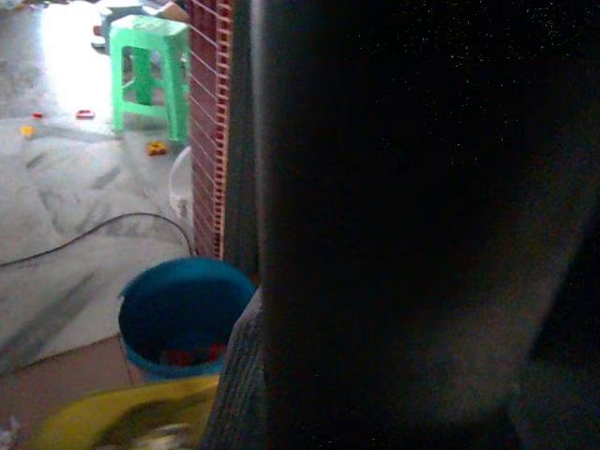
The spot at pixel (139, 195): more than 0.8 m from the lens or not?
Yes.
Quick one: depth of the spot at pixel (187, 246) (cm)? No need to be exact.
113 cm.
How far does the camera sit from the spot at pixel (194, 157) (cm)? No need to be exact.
90 cm.
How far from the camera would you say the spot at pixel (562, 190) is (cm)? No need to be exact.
5 cm.
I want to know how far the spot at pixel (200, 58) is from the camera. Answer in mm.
747 mm.
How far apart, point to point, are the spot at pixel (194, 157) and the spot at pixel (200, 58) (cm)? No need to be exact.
23 cm.
